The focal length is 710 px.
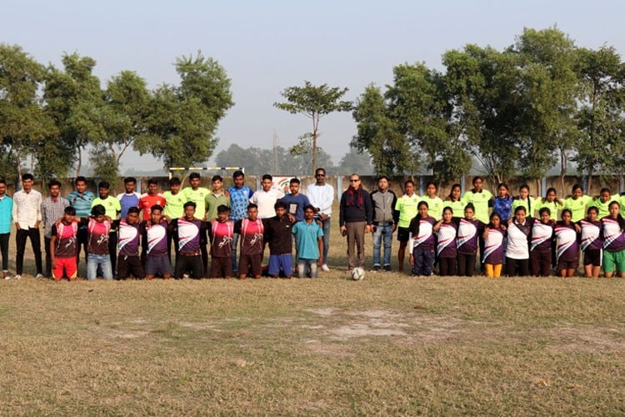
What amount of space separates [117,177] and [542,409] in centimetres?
3633

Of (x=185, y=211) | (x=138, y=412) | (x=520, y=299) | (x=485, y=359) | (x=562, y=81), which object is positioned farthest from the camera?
(x=562, y=81)

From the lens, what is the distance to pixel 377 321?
779cm

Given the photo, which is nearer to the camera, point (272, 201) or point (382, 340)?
point (382, 340)

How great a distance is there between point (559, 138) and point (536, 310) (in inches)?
1247

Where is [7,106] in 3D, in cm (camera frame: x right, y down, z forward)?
(-1538, -515, 3603)

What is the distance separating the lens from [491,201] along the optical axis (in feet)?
39.8

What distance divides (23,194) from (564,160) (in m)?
33.2

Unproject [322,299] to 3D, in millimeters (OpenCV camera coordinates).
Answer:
(123, 1173, 9172)

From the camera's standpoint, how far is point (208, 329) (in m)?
7.41

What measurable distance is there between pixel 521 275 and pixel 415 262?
67.5 inches

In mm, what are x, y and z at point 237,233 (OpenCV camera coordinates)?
(-1218, 397, 11523)

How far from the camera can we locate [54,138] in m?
38.2

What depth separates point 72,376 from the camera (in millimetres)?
5609

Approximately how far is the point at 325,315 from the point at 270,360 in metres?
2.09

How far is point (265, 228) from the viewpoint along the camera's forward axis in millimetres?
11633

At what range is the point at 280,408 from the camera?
16.0ft

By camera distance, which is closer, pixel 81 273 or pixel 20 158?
pixel 81 273

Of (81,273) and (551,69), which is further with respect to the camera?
(551,69)

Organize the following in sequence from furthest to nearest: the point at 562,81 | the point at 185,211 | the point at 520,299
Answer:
the point at 562,81 > the point at 185,211 > the point at 520,299

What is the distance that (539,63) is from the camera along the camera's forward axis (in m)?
37.9

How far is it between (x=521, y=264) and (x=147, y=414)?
26.5ft

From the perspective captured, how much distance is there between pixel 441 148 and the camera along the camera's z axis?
129 feet
